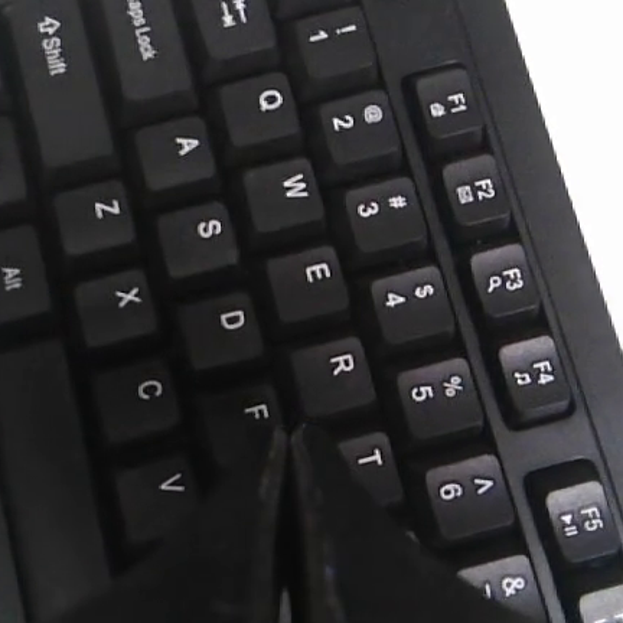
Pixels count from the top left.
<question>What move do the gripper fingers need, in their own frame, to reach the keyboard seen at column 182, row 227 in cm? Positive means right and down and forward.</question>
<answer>[-2.1, -4.1, 4.0]</answer>
